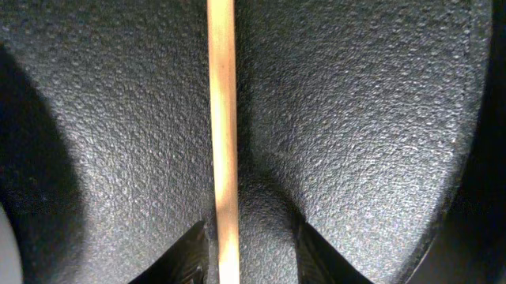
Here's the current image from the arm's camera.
- right shift needed to reach the round black tray at x=356, y=118? (Y/N)
= Y
- Work out whether, in its camera frame, the gripper shifts up or down to point straight at the wooden chopstick at x=223, y=118.
= up
- camera to the round black tray at x=356, y=118 distance pls
In inches, please. Round it.
= 3
